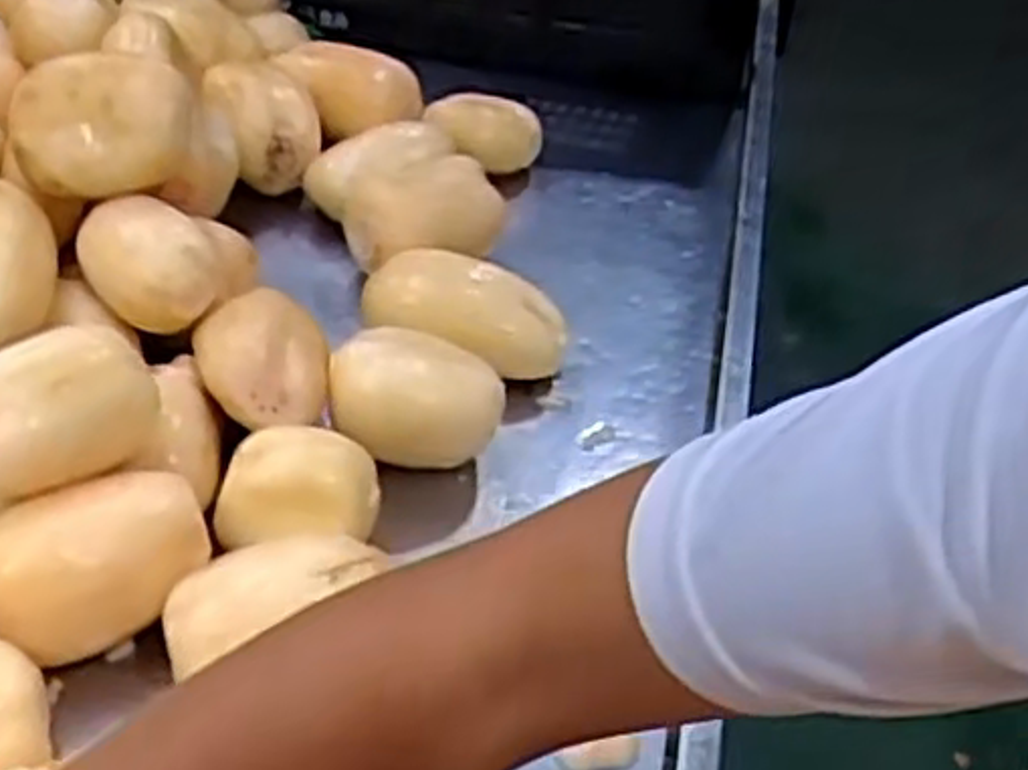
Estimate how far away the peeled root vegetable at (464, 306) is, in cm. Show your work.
Edges: (366, 279), (564, 358)
Actual span ≈ 14.6 cm
Span in the image = sqrt((564 - 366)^2 + (358 - 279)^2) = 213 px
Focal length ≈ 1300 px
Depth = focal length * actual span / span in the image = 1300 * 14.6 / 213 = 89.1 cm
